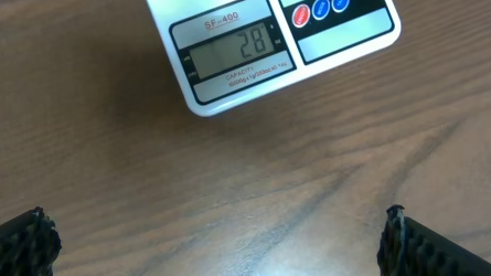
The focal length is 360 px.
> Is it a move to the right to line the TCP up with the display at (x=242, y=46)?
yes
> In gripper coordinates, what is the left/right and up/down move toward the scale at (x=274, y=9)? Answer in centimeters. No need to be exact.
right: 4 cm; up: 3 cm
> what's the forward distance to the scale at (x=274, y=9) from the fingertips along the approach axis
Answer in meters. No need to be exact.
roughly 0.17 m
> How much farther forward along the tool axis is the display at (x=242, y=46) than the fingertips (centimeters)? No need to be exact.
roughly 15 cm
